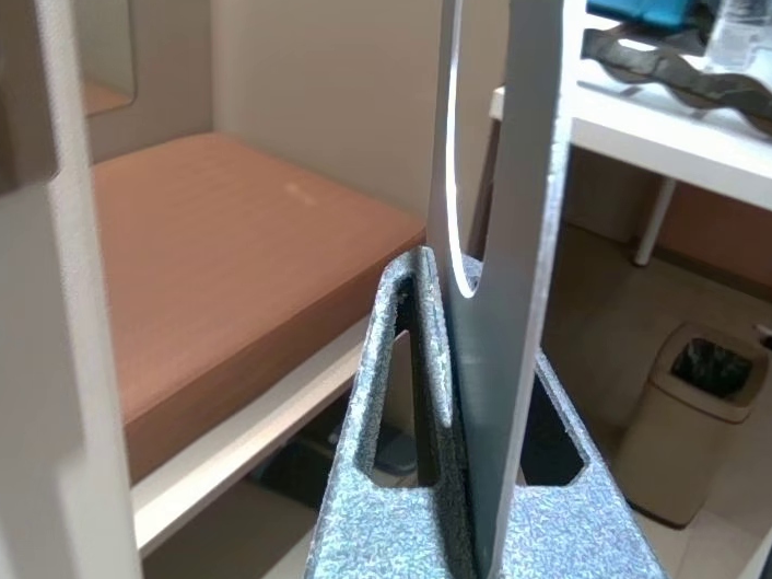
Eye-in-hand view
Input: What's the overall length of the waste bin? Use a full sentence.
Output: The estimated length of the waste bin is 338mm.
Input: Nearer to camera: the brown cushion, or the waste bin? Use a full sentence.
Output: From the camera's viewpoint, the closer of the brown cushion and the waste bin is the brown cushion.
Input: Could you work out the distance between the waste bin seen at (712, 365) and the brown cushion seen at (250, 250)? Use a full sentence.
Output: Taking depth into account, the waste bin seen at (712, 365) and the brown cushion seen at (250, 250) are 830mm apart.
